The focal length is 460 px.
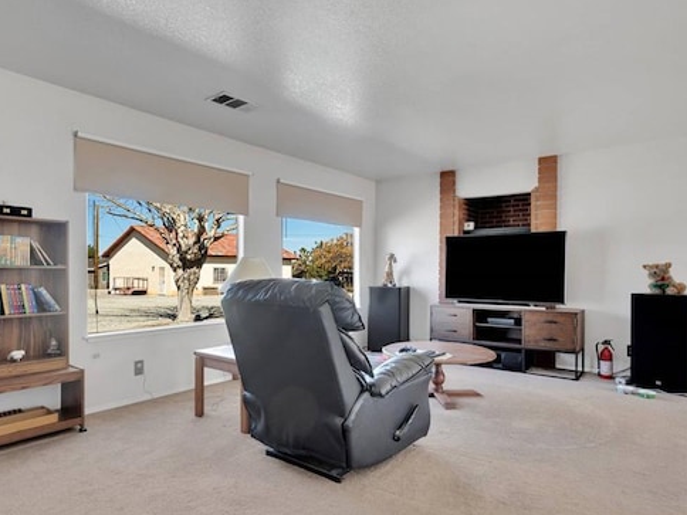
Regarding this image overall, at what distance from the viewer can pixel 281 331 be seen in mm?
2329

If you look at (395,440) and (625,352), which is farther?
(625,352)

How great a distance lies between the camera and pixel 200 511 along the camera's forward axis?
81.3 inches

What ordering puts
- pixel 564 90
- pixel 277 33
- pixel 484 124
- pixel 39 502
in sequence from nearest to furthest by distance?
pixel 39 502, pixel 277 33, pixel 564 90, pixel 484 124

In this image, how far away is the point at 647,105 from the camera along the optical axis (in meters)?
3.80

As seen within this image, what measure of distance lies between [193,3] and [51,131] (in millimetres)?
1752

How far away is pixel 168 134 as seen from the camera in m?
4.13

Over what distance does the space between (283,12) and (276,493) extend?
2.41m

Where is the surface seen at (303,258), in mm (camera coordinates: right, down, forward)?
(-518, 25, 5912)

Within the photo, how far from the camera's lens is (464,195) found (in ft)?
19.8

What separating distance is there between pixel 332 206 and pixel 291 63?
313cm

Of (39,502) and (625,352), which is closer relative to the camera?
(39,502)

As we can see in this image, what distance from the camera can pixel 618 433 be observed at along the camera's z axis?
3.12 m

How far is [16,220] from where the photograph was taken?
3.01 meters

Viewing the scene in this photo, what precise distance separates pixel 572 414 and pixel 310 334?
2460 mm

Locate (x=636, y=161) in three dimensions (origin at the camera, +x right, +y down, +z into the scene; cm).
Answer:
(305, -100, 492)

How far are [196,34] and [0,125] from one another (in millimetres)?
1596

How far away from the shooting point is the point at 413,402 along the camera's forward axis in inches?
106

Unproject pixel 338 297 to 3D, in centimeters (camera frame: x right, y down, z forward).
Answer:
(-2, 19, 224)

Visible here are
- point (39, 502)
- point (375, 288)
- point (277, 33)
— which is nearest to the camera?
point (39, 502)

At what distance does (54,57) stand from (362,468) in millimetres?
3114

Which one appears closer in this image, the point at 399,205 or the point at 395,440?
the point at 395,440

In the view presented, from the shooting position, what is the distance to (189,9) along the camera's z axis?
2.39m
